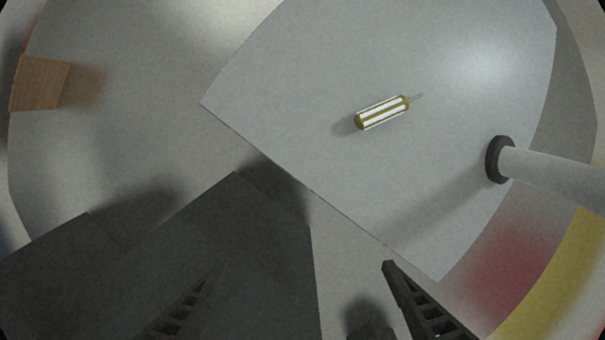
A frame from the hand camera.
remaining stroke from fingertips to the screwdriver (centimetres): 16.1
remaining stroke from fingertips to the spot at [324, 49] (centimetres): 18.4
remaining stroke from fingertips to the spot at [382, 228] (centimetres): 17.9
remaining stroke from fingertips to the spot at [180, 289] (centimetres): 19.3
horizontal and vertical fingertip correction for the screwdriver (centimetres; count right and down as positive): (+9.3, -8.8)
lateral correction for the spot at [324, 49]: right
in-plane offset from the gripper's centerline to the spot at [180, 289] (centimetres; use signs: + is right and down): (-26.7, +25.8)
